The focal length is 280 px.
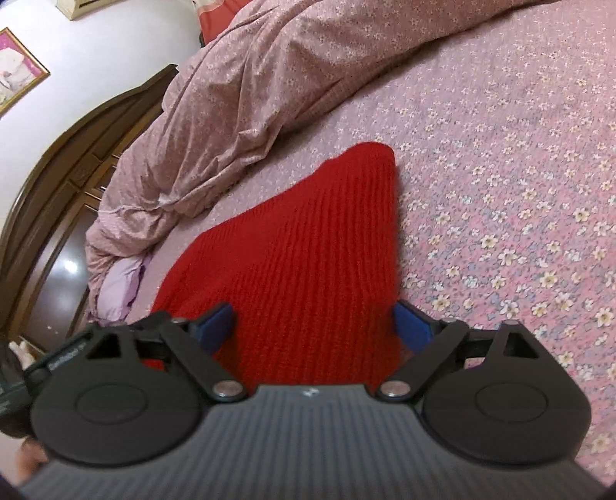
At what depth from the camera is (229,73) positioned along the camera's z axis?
1.504 feet

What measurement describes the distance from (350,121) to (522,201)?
0.29m

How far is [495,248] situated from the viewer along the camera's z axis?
160 millimetres

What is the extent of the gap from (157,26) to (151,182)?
205.5 cm

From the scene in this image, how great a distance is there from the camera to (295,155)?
1.498 ft

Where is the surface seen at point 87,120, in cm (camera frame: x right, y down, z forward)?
(-121.5, -63.4, 110.9)

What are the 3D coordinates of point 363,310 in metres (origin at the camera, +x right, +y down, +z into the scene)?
(0.024, 0.034, 0.129)

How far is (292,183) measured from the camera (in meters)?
0.41

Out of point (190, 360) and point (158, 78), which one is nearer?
point (190, 360)

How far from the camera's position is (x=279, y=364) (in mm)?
117

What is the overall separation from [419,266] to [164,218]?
693 millimetres

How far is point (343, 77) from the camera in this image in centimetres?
40.2

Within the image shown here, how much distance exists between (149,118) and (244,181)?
134.0cm

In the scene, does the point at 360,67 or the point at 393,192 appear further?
the point at 360,67

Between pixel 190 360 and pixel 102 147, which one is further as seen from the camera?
pixel 102 147

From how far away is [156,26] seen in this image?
1.61m

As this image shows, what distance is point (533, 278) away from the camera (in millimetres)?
133
